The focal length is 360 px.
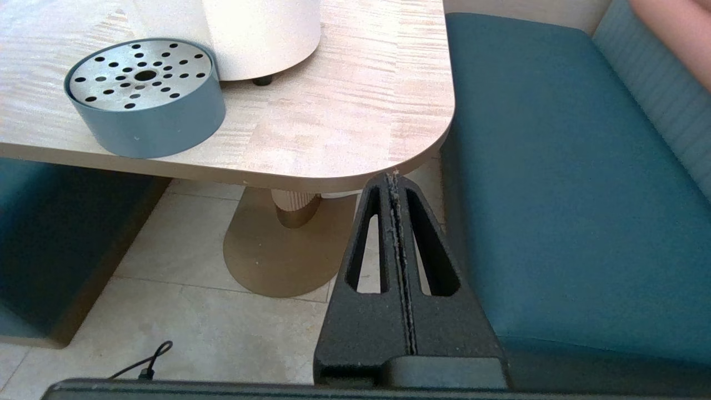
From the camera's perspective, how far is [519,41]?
1.23m

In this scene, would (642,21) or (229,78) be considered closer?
(229,78)

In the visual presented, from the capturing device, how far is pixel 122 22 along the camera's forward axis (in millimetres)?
516

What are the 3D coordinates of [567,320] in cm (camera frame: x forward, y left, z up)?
(57.1, -34.3, -18.8)

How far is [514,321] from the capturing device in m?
0.57

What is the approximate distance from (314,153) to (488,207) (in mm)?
495

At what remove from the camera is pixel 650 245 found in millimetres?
675

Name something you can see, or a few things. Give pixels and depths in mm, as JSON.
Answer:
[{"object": "blue bench", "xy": [555, 195], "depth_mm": 745}]

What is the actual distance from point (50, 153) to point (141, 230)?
0.91m

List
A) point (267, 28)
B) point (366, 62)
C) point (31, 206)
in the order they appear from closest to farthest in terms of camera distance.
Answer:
1. point (267, 28)
2. point (366, 62)
3. point (31, 206)

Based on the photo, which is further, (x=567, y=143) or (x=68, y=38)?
(x=567, y=143)

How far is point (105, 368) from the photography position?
0.87 meters

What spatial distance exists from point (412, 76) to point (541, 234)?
43.1cm

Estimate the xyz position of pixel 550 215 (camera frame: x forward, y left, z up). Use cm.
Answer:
(70.9, -39.1, -2.2)

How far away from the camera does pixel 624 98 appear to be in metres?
1.03

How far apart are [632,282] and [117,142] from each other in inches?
30.86

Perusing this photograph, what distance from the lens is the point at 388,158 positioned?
331mm

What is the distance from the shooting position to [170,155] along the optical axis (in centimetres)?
31.9
